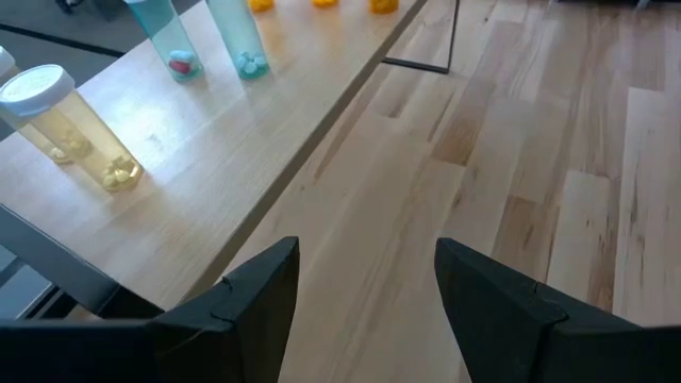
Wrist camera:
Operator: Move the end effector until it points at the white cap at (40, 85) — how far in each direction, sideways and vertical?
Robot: left 13.5 cm / up 5.0 cm
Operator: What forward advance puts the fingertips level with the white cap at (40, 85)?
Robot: approx. 5.1 cm
